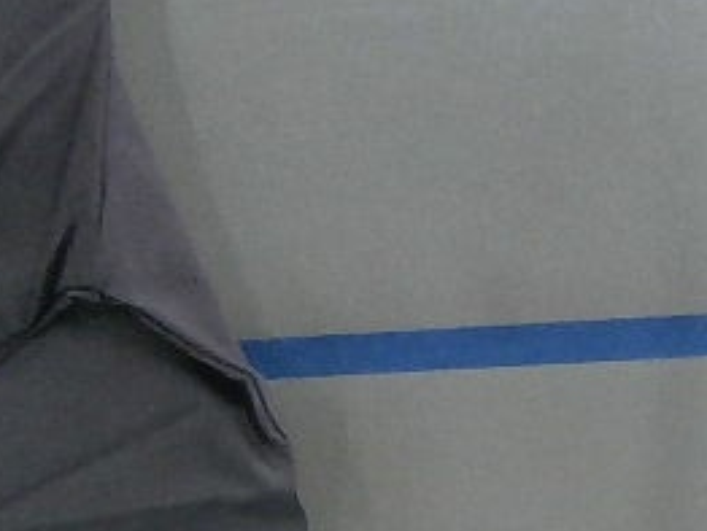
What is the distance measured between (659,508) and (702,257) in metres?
0.060

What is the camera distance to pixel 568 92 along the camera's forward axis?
0.295 meters

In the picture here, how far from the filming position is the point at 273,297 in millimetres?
300

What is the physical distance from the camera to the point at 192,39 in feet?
0.997

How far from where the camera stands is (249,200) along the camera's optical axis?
301 mm

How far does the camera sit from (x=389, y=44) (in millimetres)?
300

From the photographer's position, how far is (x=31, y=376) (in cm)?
30.1

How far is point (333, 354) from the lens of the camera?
0.298 metres

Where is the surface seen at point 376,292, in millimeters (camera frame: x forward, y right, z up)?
(298, 6, -6)

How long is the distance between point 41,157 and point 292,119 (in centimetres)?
6.0

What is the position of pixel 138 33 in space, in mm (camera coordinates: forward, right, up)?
(305, -52, 56)

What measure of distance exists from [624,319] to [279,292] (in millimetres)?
82

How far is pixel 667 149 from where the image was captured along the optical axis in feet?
0.960

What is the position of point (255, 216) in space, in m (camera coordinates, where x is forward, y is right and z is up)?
(0.301, -0.024, 0.012)

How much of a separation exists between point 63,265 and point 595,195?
0.414ft

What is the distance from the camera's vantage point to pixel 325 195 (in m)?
0.300
